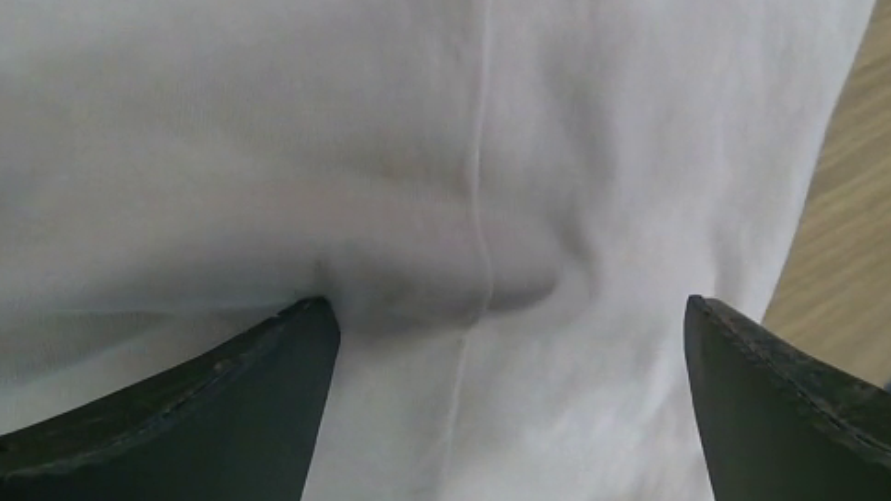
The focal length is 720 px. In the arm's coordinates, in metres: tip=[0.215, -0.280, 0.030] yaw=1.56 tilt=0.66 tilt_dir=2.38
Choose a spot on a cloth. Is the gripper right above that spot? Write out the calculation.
Cloth: at (470, 59)
Going straight down, the gripper lands at: (481, 283)
Error right in the image ≈ -0.001 m
Error up in the image ≈ 0.049 m
Image right, in the arm's axes = (cos(yaw), sin(yaw)) = (cos(1.56), sin(1.56)) = (0.011, 1.000)
Image up, in the arm's axes = (-sin(yaw), cos(yaw)) = (-1.000, 0.011)
Move = error right × image right + error up × image up = -0.001 × (0.011, 1.000) + 0.049 × (-1.000, 0.011) = (-0.049, 0.000) m
Goal = tip + move = (0.215, -0.280) + (-0.049, 0.000) = (0.166, -0.280) m
Length of the move = √((-0.049)² + 0.000²) = 0.049 m
Lined up (within 0.02 m)? 0.049 ≥ 0.02, so no
